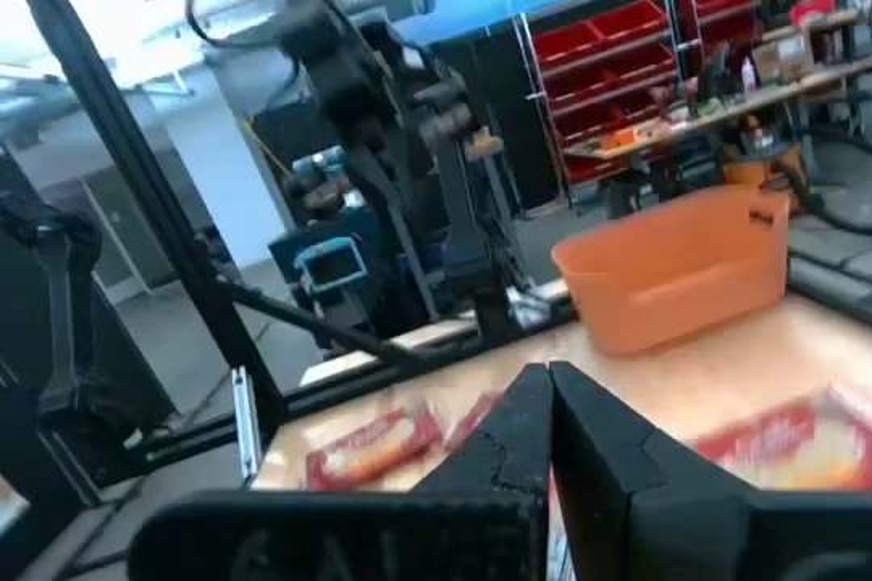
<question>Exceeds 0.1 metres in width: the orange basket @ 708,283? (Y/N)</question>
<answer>Y</answer>
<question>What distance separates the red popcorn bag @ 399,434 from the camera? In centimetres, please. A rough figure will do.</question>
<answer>Close to 60 centimetres.</answer>
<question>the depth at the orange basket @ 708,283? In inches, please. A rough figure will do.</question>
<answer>I'd estimate 23 inches.</answer>
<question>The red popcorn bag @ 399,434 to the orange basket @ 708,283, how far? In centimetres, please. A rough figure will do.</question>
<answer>Roughly 39 centimetres in a straight line.</answer>
